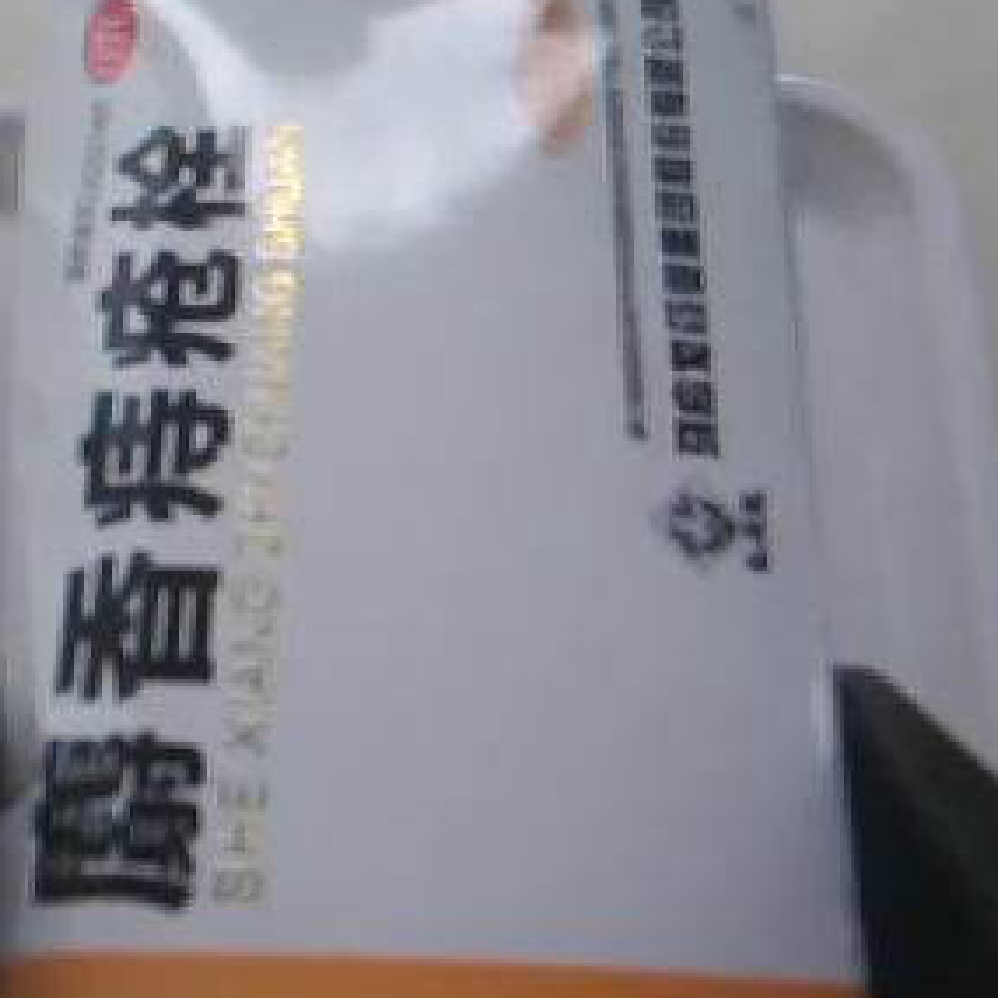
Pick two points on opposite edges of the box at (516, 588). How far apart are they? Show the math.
Actual size ≈ 4.8 cm
Edge pixels: (19, 586), (817, 590)
Apparent size = sqrt((817 - 19)^2 + (590 - 586)^2) = 798 px
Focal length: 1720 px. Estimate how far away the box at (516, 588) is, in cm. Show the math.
Depth = focal length * actual size / apparent size = 1720 * 4.8 / 798 = 10.3 cm
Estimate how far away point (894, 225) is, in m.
0.284
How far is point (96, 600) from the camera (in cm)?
10.1
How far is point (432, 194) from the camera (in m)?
0.113
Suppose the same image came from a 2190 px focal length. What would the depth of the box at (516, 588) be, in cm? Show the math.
Depth = focal length * actual size / apparent size = 2190 * 4.8 / 798 = 13.2 cm
